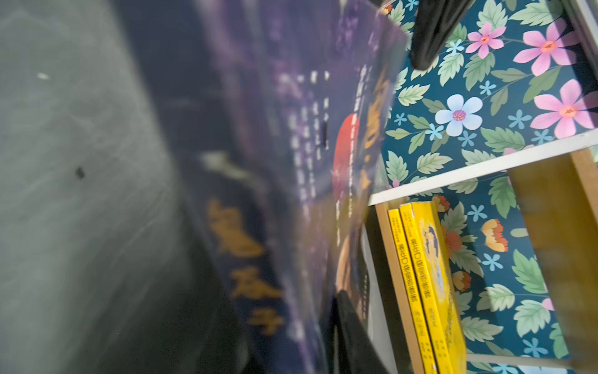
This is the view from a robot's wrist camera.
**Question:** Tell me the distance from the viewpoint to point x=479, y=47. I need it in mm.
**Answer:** 462 mm

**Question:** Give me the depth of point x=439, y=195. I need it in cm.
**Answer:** 48.4 cm

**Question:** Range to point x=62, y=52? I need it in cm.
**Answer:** 7.0 cm

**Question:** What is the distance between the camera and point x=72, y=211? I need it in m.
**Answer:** 0.064 m

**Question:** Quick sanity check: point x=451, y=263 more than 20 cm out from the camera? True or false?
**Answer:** true

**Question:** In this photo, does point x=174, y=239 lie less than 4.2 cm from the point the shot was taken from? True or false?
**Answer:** false

